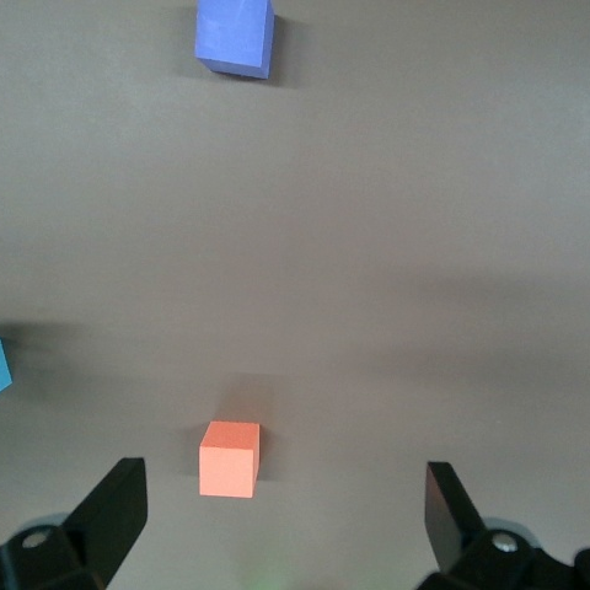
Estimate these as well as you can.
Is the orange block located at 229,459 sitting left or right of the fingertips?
Left, that's it.

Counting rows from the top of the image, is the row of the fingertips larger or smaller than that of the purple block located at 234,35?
The row number is larger for the fingertips.

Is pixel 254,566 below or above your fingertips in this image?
In the image, pixel 254,566 is below the fingertips.

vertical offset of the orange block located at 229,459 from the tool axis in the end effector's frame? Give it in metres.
It's 0.163 m down.

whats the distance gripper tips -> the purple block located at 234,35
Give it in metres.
Distance is 0.388 m.

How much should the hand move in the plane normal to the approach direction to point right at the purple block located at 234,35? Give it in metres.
Move the gripper 0.063 m left and 0.258 m up.

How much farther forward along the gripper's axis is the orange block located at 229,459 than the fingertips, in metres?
The orange block located at 229,459: 0.351 m.

